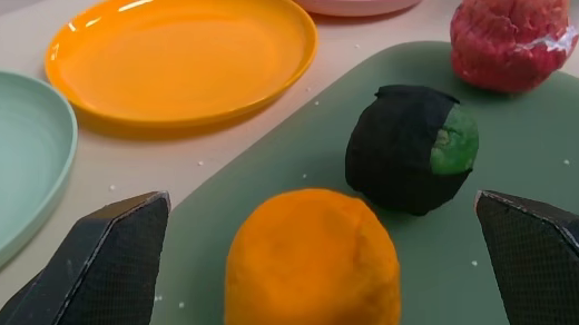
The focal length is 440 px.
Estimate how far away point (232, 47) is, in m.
0.344
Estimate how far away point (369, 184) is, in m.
0.199
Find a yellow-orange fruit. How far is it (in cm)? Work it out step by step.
Location: (312, 281)
Edge pixels: (225, 289), (399, 289)
Apparent size = 399 − 225 = 174 px
Physical size ≈ 5.6 cm
Distance from the camera = focal length × physical size ÷ apparent size = 440 × 5.6 ÷ 174 = 14.2 cm
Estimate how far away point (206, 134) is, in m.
0.275
